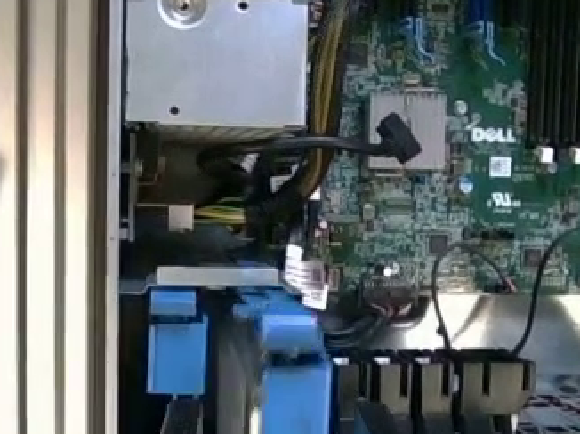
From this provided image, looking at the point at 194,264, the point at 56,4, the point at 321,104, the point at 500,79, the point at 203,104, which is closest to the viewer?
the point at 203,104

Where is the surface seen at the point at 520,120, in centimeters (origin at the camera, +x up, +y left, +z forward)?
(5.6, -13.3, 42.2)

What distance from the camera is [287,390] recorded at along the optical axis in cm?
21.9

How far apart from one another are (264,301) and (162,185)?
131 millimetres

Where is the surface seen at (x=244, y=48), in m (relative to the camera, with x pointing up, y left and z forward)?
(0.058, 0.016, 0.241)

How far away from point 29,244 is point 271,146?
0.554ft

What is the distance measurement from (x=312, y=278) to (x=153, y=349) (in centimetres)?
11.1

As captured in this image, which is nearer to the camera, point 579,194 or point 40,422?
point 40,422

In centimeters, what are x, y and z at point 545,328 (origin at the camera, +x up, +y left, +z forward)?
(-6.9, -15.7, 44.6)

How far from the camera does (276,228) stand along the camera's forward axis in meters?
0.34

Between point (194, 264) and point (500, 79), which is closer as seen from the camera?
point (194, 264)

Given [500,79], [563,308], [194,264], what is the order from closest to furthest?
[194,264] → [500,79] → [563,308]

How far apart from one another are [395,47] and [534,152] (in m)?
0.10

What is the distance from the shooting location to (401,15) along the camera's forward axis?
401 millimetres

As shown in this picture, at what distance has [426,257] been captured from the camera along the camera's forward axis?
1.369ft

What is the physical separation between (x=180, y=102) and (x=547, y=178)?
10.59 inches

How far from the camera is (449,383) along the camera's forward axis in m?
0.34

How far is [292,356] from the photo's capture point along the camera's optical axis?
22.0 centimetres

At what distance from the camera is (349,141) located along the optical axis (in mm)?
317

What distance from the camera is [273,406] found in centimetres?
21.8

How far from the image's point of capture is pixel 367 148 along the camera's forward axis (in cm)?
32.3

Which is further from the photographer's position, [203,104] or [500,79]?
[500,79]

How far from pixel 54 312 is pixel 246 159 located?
0.14 meters
